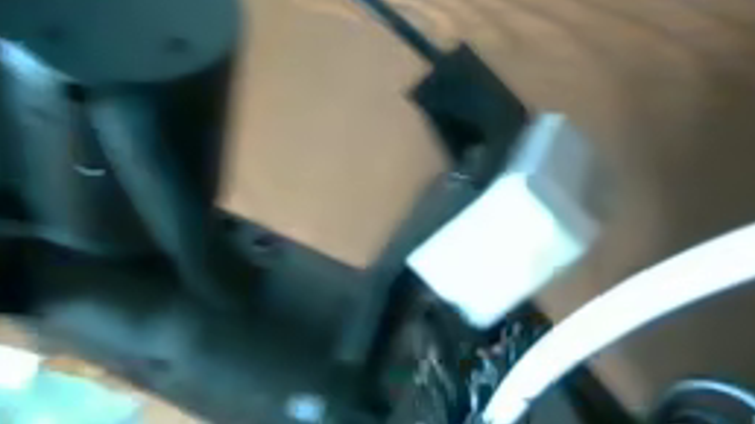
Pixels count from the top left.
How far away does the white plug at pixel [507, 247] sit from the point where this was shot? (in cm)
21.4 cm
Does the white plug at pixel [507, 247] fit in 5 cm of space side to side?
yes
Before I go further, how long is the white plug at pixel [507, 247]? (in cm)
5.0 cm
